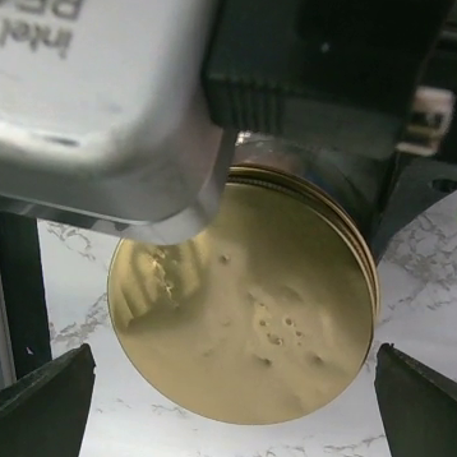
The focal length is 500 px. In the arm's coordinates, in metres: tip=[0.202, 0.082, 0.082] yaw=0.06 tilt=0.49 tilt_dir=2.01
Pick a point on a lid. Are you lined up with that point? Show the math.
Lid: at (241, 303)
Going straight down, the gripper lands at: (237, 355)
Gap right in the image ≈ 0.002 m
Gap up in the image ≈ 0.018 m
Image right, in the arm's axes = (cos(yaw), sin(yaw)) = (cos(0.06), sin(0.06)) = (0.998, 0.060)
Image up, in the arm's axes = (-sin(yaw), cos(yaw)) = (-0.060, 0.998)
Move = gap right · image right + gap up · image up = 0.002 · (0.998, 0.060) + 0.018 · (-0.060, 0.998) = (0.001, 0.018) m
Goal = tip + move = (0.202, 0.082) + (0.001, 0.018) = (0.203, 0.100) m
Distance to move = √(0.001² + 0.018²) = 0.018 m
Lined up (within 0.02 m)? 0.018 < 0.02, so yes
